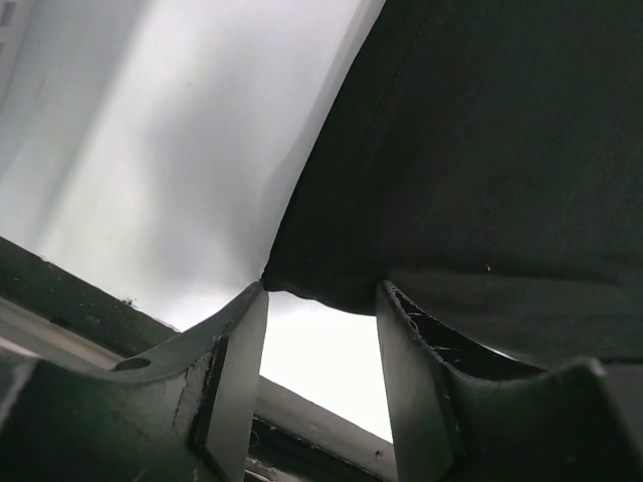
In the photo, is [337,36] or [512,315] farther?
[512,315]

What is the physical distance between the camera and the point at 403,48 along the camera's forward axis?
0.125 meters

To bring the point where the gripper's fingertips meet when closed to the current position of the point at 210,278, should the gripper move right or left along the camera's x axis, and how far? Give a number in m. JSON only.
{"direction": "left", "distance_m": 0.043}

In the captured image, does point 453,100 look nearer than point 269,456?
Yes

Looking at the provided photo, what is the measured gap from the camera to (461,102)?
0.437ft

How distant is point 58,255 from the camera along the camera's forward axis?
5.67 inches

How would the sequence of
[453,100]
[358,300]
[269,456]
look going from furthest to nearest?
[269,456]
[358,300]
[453,100]

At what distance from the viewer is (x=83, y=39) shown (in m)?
0.120

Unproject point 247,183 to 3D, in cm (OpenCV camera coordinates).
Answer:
(-2.8, -2.2, 14.0)

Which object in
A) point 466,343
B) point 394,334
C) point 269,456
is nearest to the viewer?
point 466,343

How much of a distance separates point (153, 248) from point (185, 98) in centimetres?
5.6

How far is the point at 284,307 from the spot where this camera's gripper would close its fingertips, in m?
0.020

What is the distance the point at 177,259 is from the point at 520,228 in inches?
5.21

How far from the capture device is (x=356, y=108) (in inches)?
5.17

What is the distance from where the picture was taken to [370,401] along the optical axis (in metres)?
0.181

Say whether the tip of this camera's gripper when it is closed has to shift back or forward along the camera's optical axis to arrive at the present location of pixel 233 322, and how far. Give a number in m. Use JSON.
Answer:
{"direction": "back", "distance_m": 0.048}

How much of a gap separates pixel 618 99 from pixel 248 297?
14.5 centimetres

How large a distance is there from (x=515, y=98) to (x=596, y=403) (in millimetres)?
126

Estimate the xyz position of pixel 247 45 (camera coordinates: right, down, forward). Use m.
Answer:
(-0.025, -0.063, 0.124)

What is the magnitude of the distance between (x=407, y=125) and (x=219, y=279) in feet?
0.297

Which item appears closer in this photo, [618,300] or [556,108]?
[556,108]

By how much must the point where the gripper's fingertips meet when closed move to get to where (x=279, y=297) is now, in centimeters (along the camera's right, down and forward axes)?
(-1.6, 0.4, 0.9)

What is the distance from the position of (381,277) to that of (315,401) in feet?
0.228

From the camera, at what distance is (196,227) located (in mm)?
145

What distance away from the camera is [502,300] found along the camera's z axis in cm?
16.1

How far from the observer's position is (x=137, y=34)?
0.395 ft

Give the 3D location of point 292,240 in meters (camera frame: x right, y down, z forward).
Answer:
(-0.012, -0.001, 0.145)
